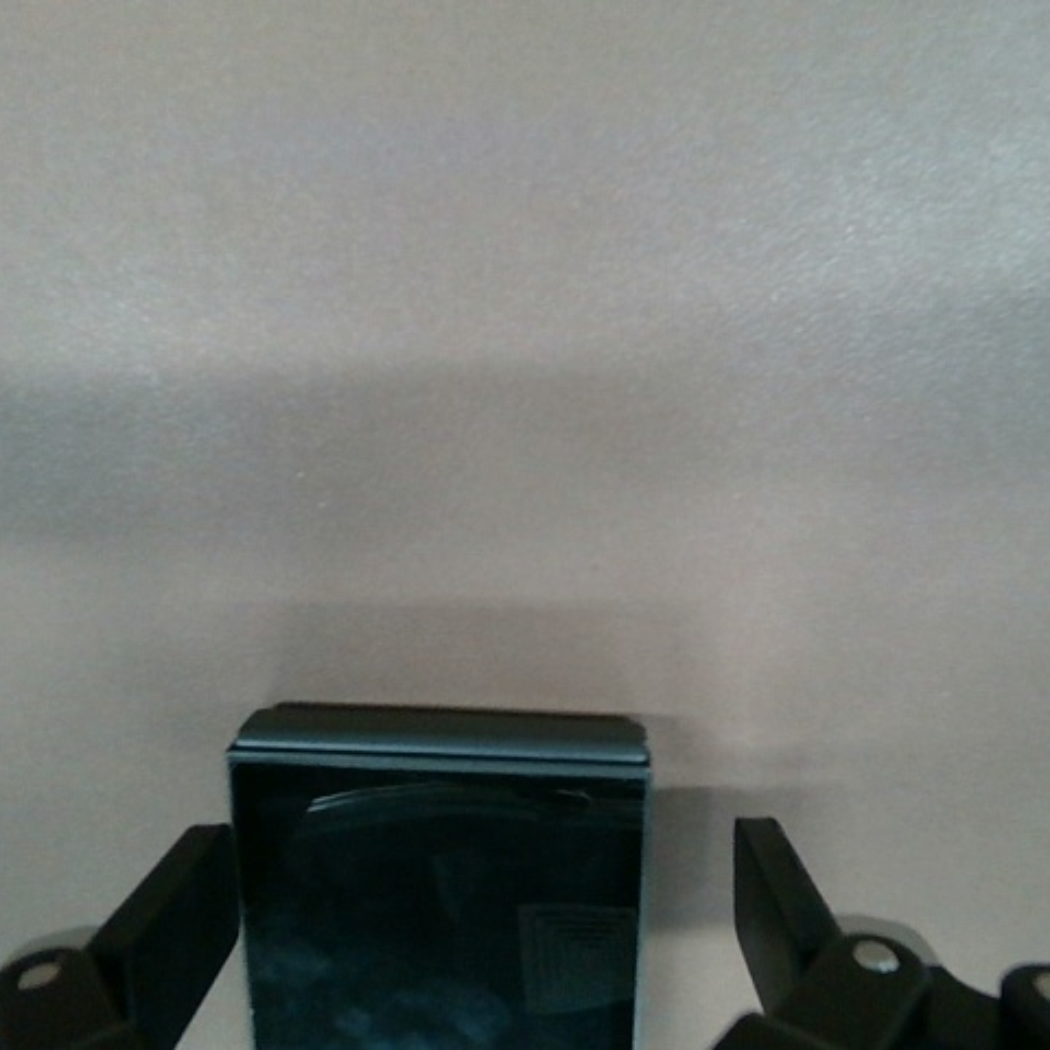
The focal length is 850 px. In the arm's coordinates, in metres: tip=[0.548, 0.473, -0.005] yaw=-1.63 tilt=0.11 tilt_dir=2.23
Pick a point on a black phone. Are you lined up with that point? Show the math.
Black phone: pixel (442, 897)
Going straight down, the gripper lands at: (485, 836)
Offset right in the picture ~ -0.005 m
Offset up in the picture ~ -0.001 m
Picture right, in the arm's axes = (cos(yaw), sin(yaw)) = (cos(-1.63), sin(-1.63)) = (-0.059, -0.998)
Picture up, in the arm's axes = (-sin(yaw), cos(yaw)) = (0.998, -0.059)
Move = offset right * picture right + offset up * picture up = -0.005 * (-0.059, -0.998) + (-0.001) * (0.998, -0.059) = (-0.001, 0.005) m
New position = tip + move = (0.548, 0.473) + (-0.001, 0.005) = (0.547, 0.478) m
Length of the move = sqrt((-0.001)**2 + 0.005**2) = 0.005 m
Lined up (within 0.02 m)? 0.005 < 0.02, so yes
